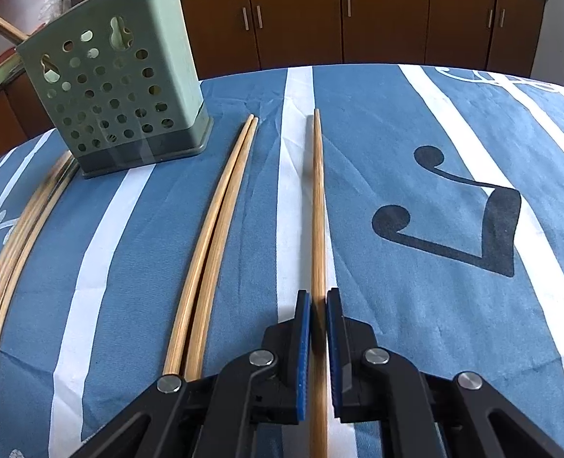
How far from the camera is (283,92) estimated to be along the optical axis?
273mm

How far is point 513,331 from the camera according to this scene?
0.103 meters

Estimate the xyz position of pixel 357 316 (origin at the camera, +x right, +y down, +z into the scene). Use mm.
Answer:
(33, 39, 125)

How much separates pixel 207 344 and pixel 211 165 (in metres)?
0.131

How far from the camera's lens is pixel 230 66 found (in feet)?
3.990

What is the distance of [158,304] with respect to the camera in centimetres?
14.4

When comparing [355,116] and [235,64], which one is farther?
[235,64]

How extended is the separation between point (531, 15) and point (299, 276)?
6.081ft

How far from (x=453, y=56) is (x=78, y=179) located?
62.67 inches

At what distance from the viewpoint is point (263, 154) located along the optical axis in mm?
211

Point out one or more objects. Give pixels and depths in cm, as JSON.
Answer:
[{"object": "blue-and-white striped cloth", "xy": [441, 306], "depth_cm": 12.0}, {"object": "tabletop run brown kitchen cabinets", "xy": [382, 15], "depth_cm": 102.3}]

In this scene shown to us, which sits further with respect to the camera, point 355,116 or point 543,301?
point 355,116

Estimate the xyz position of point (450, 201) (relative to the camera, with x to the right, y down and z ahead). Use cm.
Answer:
(10.0, -1.6, 15.8)

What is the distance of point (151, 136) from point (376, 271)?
18.9 centimetres

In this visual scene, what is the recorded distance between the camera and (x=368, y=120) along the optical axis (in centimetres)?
22.5

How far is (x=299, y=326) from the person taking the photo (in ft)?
0.320

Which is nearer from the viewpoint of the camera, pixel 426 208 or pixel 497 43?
pixel 426 208

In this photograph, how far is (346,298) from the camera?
5.19 inches
